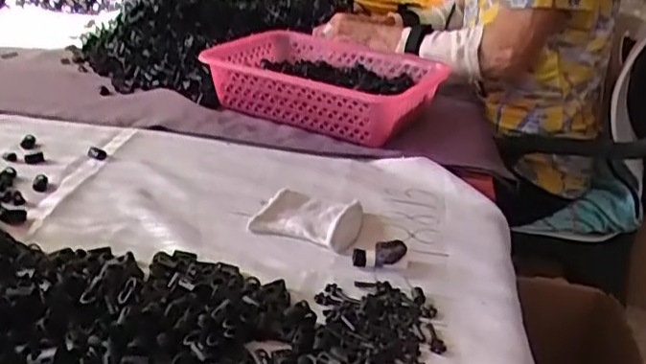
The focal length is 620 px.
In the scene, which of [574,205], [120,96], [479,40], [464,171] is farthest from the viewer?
[120,96]

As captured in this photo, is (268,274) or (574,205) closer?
(268,274)

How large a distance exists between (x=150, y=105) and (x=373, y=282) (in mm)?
436

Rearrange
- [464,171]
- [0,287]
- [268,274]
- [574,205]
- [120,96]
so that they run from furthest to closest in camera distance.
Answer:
[120,96] > [574,205] > [464,171] > [268,274] > [0,287]

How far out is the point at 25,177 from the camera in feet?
2.058

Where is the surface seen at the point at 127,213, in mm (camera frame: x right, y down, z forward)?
(-184, 29, 585)

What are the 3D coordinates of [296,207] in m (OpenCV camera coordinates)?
(-0.025, 0.024, 0.594)

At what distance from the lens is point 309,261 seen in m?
0.528

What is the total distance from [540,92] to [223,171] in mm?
348

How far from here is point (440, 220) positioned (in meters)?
0.573

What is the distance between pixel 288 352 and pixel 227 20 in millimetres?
750

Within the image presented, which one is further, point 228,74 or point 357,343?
point 228,74

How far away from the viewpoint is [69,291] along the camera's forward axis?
439 mm

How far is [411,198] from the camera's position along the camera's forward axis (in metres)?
0.606

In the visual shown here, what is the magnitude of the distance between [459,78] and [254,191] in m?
0.291

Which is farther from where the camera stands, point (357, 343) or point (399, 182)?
point (399, 182)

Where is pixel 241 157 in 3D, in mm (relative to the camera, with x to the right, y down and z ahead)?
(-92, -27, 695)

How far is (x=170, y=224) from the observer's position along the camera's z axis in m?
0.574

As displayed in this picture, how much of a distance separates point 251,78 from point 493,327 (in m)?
0.439

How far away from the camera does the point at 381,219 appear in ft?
1.882

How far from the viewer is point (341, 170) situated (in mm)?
662

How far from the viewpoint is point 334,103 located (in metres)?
0.703

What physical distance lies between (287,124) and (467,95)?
22.5 centimetres
